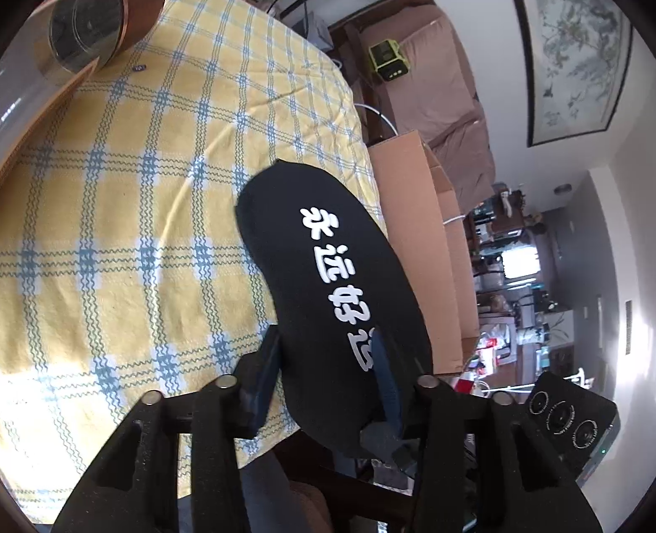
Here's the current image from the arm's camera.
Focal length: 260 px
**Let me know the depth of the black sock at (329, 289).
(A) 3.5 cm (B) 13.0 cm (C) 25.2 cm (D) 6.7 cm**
B

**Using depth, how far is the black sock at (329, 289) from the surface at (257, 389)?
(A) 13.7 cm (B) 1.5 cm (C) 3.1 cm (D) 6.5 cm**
D

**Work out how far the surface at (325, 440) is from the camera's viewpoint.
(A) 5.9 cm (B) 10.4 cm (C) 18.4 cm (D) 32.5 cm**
B

